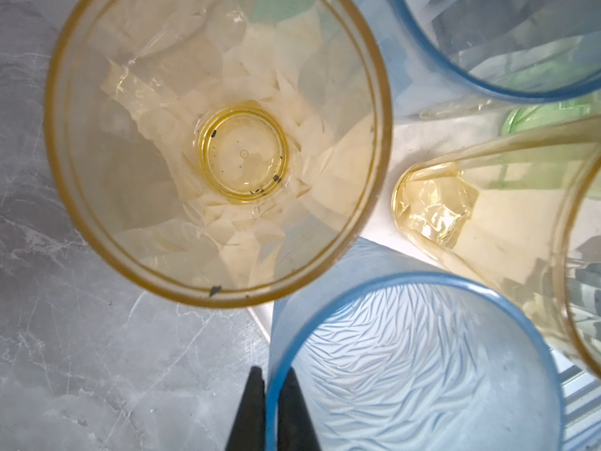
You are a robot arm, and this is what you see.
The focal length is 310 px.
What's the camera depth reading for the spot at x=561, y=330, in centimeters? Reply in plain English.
The spot at x=561, y=330 has a depth from the camera of 9.6 cm.
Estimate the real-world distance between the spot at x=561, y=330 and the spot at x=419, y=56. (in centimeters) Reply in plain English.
From the spot at x=561, y=330 to the spot at x=419, y=56 it is 8.1 cm.
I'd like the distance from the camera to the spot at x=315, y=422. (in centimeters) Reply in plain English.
The z-distance from the camera to the spot at x=315, y=422 is 12.7 cm.
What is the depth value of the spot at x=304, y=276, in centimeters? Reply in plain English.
The z-distance from the camera to the spot at x=304, y=276 is 8.2 cm.
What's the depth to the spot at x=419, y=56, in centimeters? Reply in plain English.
Looking through the camera, the spot at x=419, y=56 is about 7.9 cm away.
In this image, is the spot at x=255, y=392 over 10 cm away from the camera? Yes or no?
No.
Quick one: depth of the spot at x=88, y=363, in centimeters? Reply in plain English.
The spot at x=88, y=363 sits 22.1 cm from the camera.
